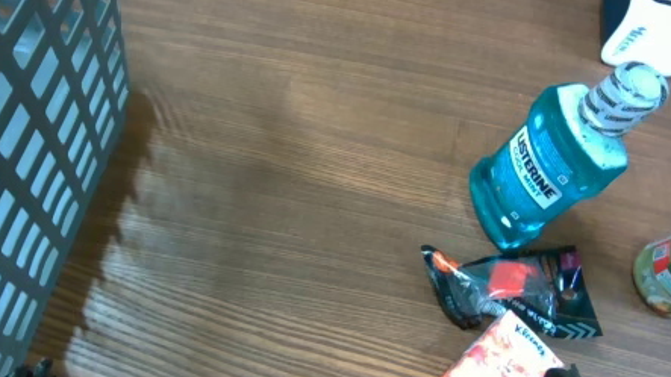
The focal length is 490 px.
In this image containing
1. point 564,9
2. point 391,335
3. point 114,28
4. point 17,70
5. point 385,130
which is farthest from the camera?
point 564,9

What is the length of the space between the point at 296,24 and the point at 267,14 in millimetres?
32

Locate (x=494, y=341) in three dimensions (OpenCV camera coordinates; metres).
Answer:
(0.114, 0.110, 0.357)

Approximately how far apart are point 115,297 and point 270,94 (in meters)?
0.226

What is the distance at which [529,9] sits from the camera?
0.565 meters

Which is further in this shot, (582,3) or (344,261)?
(582,3)

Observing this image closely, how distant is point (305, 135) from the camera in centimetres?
44.7

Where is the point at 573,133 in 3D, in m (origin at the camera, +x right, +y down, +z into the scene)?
(0.146, -0.033, 0.319)

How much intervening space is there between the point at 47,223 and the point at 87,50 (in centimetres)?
10.8

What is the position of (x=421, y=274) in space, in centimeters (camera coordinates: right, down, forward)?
(6.9, 7.1, 40.4)

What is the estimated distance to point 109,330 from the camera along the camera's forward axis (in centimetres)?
34.4

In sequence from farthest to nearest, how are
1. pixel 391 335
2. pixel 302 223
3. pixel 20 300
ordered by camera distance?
1. pixel 302 223
2. pixel 391 335
3. pixel 20 300

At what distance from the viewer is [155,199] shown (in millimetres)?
396

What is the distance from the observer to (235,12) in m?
0.501

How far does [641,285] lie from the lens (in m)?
0.420

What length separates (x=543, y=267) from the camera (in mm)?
406

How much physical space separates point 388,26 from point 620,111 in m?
0.282

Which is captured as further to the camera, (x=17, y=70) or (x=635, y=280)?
(x=635, y=280)

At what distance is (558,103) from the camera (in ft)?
1.081

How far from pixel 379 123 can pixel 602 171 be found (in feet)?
0.653

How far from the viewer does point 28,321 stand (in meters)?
0.299

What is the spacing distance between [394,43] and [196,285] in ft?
1.024

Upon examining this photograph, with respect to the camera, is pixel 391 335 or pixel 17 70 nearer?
pixel 17 70
